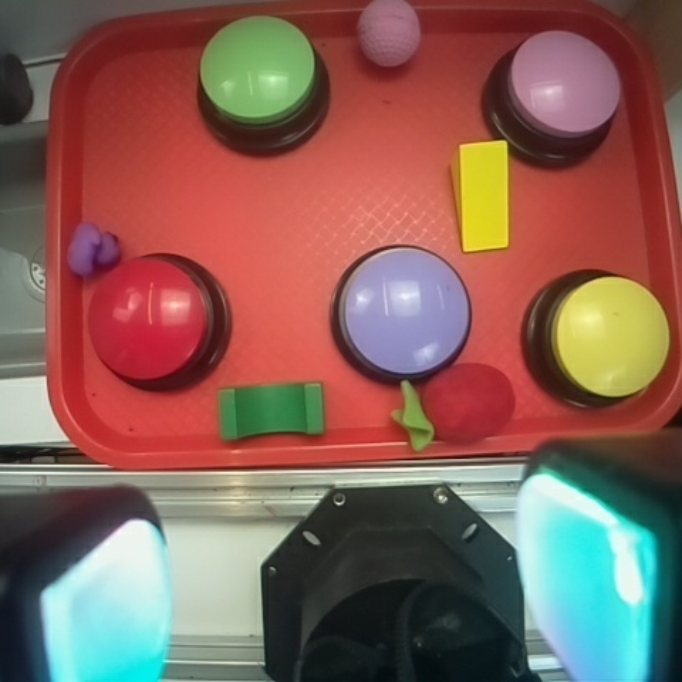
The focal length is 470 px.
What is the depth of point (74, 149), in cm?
30.5
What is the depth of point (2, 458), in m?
0.305
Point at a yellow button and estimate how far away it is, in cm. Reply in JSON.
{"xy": [608, 337], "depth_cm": 26.8}
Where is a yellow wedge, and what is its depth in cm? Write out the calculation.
Location: (483, 193)
Edge pixels: (480, 142), (482, 250)
Size in pixels = √((482 − 480)² + (250 − 142)²) = 108 px
True size ≈ 6.6 cm
Distance from the camera = focal length × true size / size in pixels = 470 × 6.6 / 108 = 28.7 cm
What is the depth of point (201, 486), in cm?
29.5
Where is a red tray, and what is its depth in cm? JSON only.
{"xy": [344, 199], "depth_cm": 30.8}
